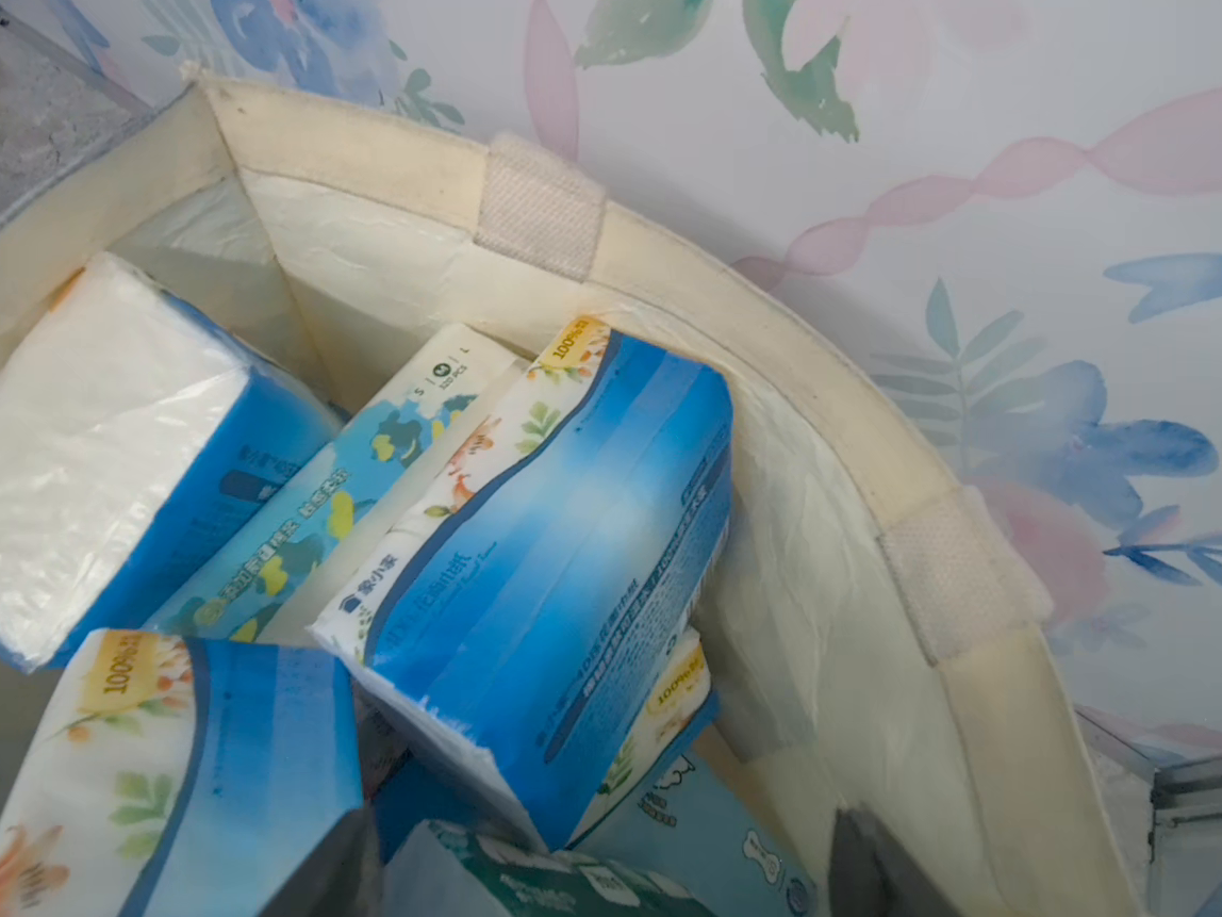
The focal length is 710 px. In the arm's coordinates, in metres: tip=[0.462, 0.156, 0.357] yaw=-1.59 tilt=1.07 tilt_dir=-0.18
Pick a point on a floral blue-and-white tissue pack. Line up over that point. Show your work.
Floral blue-and-white tissue pack: pixel (186, 781)
Going straight down, the gripper lands at: (505, 898)
Error right in the picture ≈ -0.071 m
Error up in the picture ≈ 0.016 m
Picture right, in the arm's axes = (cos(yaw), sin(yaw)) = (cos(-1.59), sin(-1.59)) = (-0.019, -1.000)
Picture up, in the arm's axes = (-sin(yaw), cos(yaw)) = (1.000, -0.019)
Move = error right * picture right + error up * picture up = -0.071 * (-0.019, -1.000) + 0.016 * (1.000, -0.019) = (0.017, 0.071) m
Target = tip + move = (0.462, 0.156) + (0.017, 0.071) = (0.479, 0.227) m
Distance to move = sqrt(0.017^2 + 0.071^2) = 0.073 m
Already lined up (within 0.02 m)? 0.073 >= 0.02, so no
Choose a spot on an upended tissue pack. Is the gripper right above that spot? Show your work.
Upended tissue pack: pixel (506, 621)
Going straight down, the gripper lands at: (505, 898)
Error right in the picture ≈ -0.010 m
Error up in the picture ≈ 0.056 m
Picture right, in the arm's axes = (cos(yaw), sin(yaw)) = (cos(-1.59), sin(-1.59)) = (-0.019, -1.000)
Picture up, in the arm's axes = (-sin(yaw), cos(yaw)) = (1.000, -0.019)
Move = error right * picture right + error up * picture up = -0.010 * (-0.019, -1.000) + 0.056 * (1.000, -0.019) = (0.056, 0.009) m
Target = tip + move = (0.462, 0.156) + (0.056, 0.009) = (0.518, 0.165) m
Distance to move = sqrt(0.056^2 + 0.009^2) = 0.057 m
Lined up (within 0.02 m)? 0.057 >= 0.02, so no
